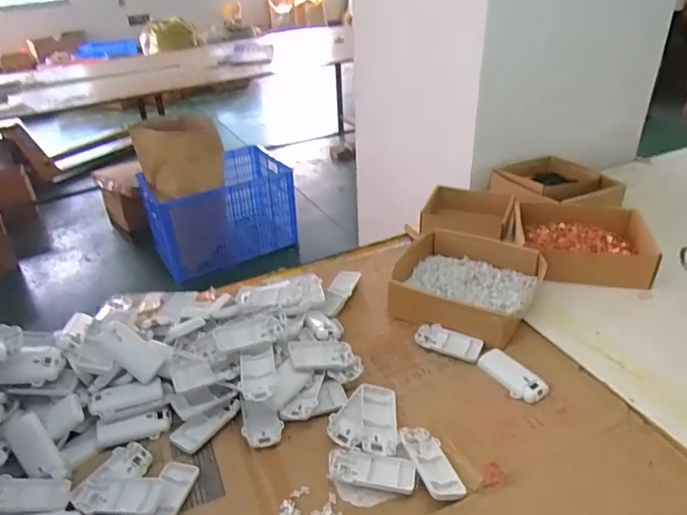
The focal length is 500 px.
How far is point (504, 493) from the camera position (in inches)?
22.50

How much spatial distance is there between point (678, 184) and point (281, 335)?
949 mm

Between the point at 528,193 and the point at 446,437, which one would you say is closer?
the point at 446,437

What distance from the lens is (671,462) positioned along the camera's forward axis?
60.4 cm

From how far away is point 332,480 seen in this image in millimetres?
584

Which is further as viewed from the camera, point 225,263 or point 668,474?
point 225,263

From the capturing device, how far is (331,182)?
2901mm

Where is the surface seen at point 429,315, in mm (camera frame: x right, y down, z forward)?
(130, 90, 790)

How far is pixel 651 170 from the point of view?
120.9 centimetres

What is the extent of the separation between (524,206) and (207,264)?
1.487 meters

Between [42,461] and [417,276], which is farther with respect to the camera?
[417,276]

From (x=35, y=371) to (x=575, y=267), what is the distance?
84.4 cm

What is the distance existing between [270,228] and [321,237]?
15.53 inches

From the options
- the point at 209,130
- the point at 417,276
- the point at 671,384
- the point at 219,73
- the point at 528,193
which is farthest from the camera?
the point at 219,73

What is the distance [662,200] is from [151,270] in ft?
6.787

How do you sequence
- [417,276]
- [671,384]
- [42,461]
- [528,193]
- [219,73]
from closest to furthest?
[42,461] → [671,384] → [417,276] → [528,193] → [219,73]

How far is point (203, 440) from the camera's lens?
63.4 centimetres

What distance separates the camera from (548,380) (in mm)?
707

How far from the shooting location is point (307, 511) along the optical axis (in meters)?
0.552

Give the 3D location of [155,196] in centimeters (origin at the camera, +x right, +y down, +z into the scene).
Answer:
(-76.4, -24.7, 198.7)

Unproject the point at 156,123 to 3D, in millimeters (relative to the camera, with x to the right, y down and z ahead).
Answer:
(-714, -513, 1874)

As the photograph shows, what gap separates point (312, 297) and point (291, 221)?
144.3 centimetres

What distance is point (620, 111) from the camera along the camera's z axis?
1227 millimetres
